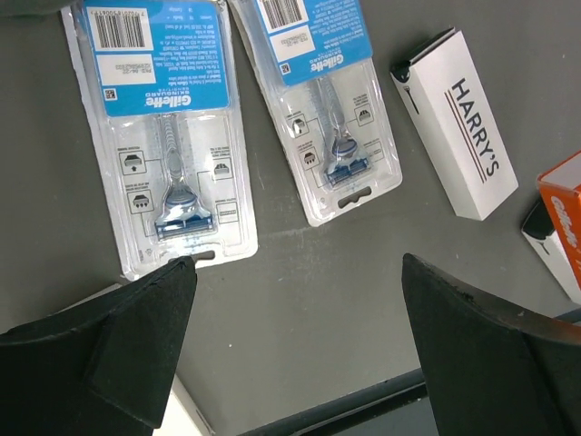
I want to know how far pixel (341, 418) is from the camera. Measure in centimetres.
38.5
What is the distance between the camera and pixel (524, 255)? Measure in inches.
16.7
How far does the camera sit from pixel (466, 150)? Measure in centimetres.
31.7
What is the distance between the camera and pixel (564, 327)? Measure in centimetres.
7.5
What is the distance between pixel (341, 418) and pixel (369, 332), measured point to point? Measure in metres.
0.108
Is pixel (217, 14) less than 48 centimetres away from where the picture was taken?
yes
